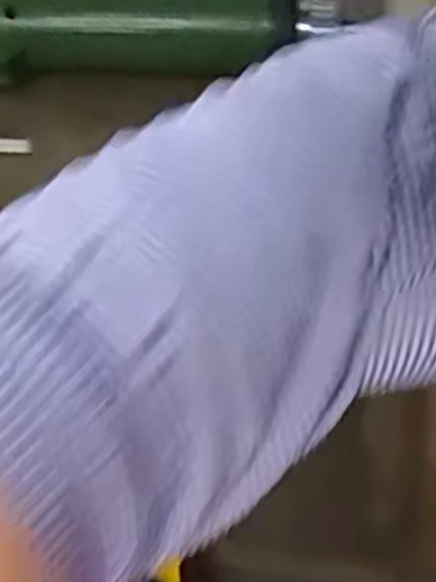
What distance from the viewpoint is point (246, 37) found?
0.351m

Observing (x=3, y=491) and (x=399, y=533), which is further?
(x=399, y=533)

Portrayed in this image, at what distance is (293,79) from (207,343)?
7.4 centimetres

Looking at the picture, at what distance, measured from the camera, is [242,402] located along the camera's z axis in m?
0.163

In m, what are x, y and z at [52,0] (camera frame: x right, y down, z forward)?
(-0.073, -0.126, 0.349)

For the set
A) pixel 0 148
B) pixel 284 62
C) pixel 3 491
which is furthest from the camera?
pixel 0 148

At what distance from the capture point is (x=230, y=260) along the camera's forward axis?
0.160 m

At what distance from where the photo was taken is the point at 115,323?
0.145 metres

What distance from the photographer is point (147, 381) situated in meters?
0.146

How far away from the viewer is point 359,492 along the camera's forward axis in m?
0.291

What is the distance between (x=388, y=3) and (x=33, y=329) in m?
0.340

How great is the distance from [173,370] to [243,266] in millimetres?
27

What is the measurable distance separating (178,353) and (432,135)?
0.075 meters

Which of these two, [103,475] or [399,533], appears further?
[399,533]

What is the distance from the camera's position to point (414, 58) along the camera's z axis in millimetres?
181

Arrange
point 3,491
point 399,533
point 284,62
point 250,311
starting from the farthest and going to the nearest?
point 399,533 > point 284,62 > point 250,311 > point 3,491

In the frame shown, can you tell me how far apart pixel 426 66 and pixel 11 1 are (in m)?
0.229

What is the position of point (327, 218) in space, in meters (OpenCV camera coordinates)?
(0.023, -0.015, 0.171)

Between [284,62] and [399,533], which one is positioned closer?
[284,62]

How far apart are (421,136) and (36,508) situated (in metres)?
0.111

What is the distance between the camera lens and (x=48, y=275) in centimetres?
14.7

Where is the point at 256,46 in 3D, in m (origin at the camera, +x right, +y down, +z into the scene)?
(0.017, -0.107, 0.354)

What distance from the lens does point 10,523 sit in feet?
0.425
